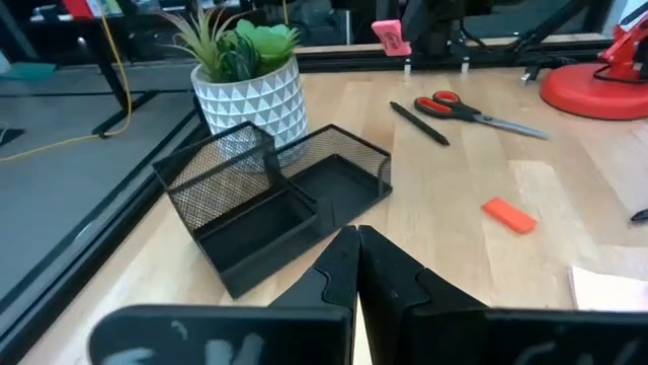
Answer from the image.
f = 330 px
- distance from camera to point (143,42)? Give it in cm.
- Roughly 336 centimeters.
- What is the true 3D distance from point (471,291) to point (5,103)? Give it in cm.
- Roughly 444 centimeters.
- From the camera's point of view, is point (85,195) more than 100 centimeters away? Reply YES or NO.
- YES.
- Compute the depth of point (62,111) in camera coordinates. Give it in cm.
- Roughly 289 centimeters.
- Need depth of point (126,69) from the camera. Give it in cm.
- Roughly 356 centimeters.
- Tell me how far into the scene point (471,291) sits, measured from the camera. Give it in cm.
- Roughly 27 centimeters.
